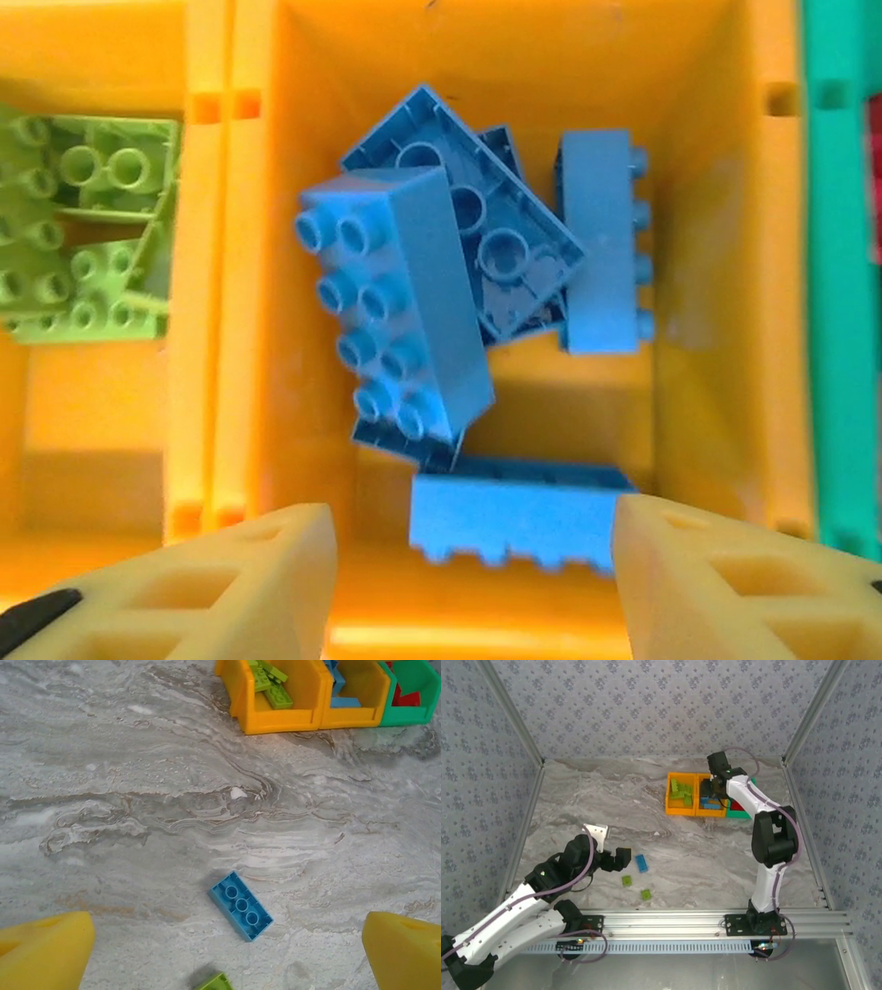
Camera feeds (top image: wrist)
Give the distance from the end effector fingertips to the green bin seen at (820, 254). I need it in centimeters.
8.5
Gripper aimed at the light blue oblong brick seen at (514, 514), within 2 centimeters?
no
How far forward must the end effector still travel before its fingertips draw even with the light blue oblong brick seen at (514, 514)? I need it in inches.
1.8
